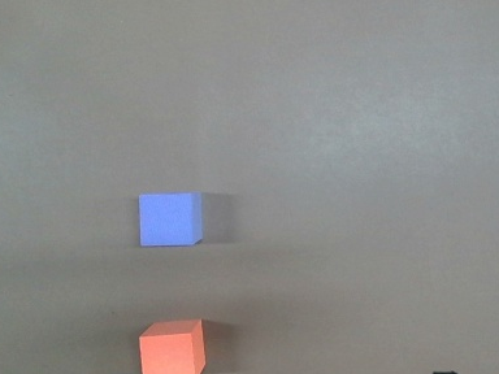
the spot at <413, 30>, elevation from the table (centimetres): 0
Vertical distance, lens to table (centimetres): 64
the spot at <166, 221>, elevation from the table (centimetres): 6
